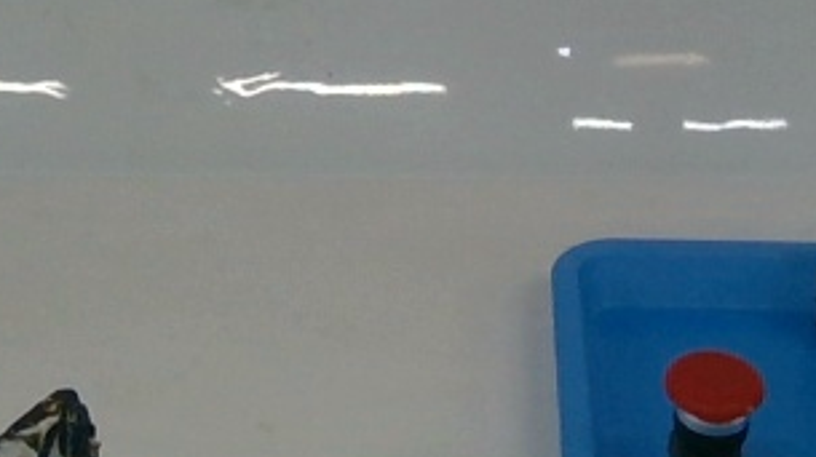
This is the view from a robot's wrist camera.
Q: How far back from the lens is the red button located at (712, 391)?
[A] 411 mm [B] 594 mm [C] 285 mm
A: [A]
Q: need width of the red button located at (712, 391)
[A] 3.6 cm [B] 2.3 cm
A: [A]
